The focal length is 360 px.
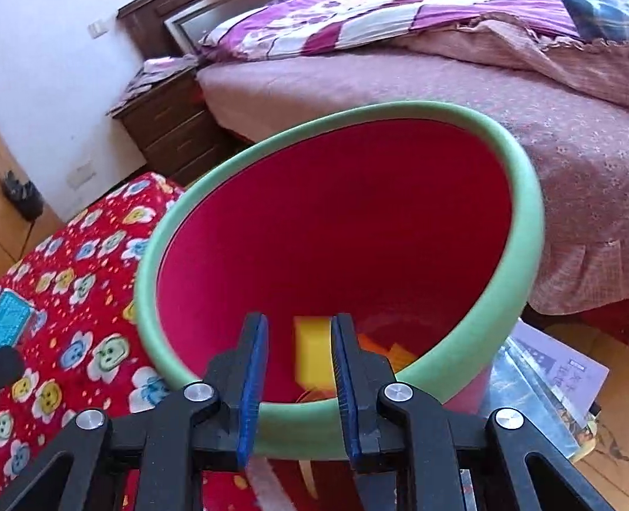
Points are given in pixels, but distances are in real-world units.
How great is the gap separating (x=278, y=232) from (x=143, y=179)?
23.3cm

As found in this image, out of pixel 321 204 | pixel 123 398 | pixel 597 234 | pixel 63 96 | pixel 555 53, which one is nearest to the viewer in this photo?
pixel 123 398

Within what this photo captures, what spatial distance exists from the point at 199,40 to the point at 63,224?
1.29 m

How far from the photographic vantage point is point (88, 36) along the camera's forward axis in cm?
138.3

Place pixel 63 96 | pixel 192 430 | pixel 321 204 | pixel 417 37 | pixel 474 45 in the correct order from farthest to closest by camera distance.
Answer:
pixel 63 96, pixel 417 37, pixel 474 45, pixel 321 204, pixel 192 430

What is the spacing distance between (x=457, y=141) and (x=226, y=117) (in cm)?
141.8

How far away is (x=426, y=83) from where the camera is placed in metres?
0.59

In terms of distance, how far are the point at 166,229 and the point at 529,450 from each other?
0.25 m

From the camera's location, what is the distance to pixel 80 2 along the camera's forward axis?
1.26m

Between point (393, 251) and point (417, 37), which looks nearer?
point (393, 251)

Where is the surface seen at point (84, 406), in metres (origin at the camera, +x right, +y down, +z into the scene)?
(-0.144, 0.099, 0.183)

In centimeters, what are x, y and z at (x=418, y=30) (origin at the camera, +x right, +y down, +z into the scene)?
(23.3, -48.7, 66.0)

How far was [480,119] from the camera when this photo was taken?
190 millimetres

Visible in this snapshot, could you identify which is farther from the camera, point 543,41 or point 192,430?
point 543,41

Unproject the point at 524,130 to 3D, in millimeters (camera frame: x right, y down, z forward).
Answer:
(284, -162, 408)

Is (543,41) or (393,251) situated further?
(543,41)

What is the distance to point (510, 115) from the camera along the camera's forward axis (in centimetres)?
43.0

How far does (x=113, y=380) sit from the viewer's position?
0.606ft

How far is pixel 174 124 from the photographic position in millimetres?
1572

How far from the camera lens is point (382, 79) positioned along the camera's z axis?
26.47 inches

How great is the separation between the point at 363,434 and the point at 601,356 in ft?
1.97

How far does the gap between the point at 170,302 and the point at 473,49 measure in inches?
25.38

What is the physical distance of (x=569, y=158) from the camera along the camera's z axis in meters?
0.35
